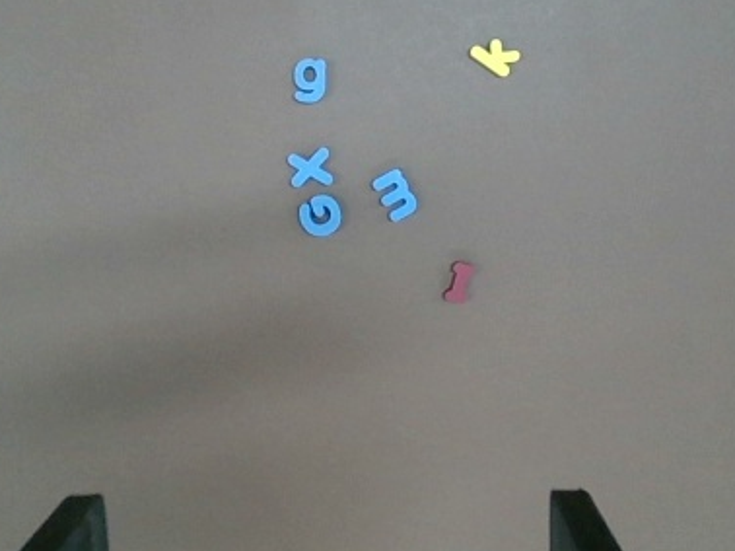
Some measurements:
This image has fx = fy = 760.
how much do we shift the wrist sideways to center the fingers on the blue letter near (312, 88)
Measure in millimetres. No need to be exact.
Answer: Left: 35mm.
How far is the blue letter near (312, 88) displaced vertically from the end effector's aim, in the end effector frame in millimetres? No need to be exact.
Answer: Up: 117mm.
